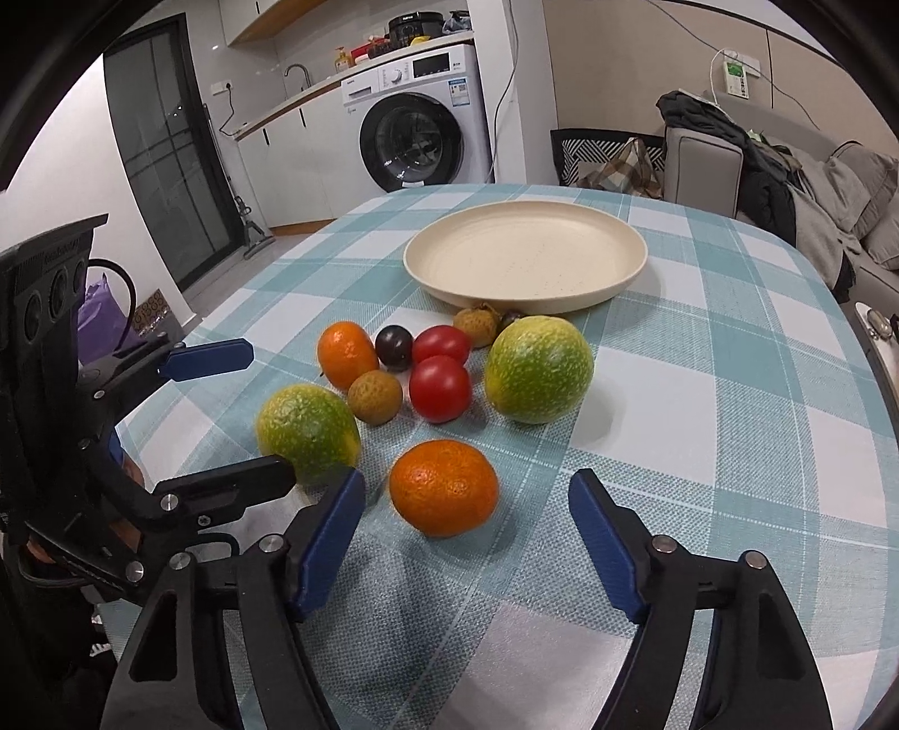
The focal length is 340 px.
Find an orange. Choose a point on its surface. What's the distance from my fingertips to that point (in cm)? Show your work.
Where the fingertips would meet: at (467, 481), depth ≈ 12.9 cm
Orange: at (443, 486), depth ≈ 10.9 cm
Forward = object depth - fingertip depth = 10.9 - 12.9 = -2.0 cm
Right of the fingertips ≈ -0.8 cm
Down from the fingertips ≈ -0.4 cm
Total distance = √(forward² + right² + down²) = √((-2.0)² + (-0.8)² + (-0.4)²) = 2.2 cm
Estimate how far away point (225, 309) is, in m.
0.322
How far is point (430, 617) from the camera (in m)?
0.106
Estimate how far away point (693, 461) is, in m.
0.130
